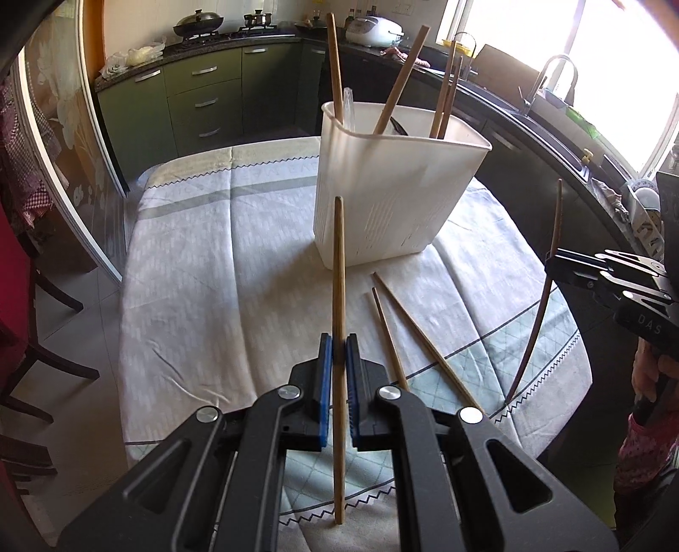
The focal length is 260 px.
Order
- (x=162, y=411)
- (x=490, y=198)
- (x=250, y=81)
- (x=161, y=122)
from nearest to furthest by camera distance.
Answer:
(x=162, y=411) < (x=490, y=198) < (x=161, y=122) < (x=250, y=81)

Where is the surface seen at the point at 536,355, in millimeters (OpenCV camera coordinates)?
(253, 98, 250)

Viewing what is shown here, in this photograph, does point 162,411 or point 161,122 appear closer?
point 162,411

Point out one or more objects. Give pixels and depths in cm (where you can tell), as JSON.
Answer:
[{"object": "white utensil holder", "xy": [394, 212], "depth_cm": 21.7}, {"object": "plain wooden chopstick", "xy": [338, 263]}]

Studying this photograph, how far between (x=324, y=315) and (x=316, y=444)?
181 millimetres

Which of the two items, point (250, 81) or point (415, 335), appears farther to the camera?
point (250, 81)

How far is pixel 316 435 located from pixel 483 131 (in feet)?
3.25

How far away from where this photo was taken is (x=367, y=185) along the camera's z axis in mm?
179

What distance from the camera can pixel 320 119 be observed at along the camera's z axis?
142.2cm

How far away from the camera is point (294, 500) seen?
0.493ft

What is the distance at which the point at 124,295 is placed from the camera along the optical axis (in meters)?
0.22

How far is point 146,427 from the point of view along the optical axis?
0.16 meters

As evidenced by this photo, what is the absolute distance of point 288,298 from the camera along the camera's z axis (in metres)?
0.25

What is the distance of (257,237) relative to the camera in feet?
0.93

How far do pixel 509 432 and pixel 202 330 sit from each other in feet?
1.08

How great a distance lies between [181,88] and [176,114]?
0.559 feet

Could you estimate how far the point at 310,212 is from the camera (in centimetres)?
31.7

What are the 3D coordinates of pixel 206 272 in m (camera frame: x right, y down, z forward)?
(-0.137, -0.006, 0.251)
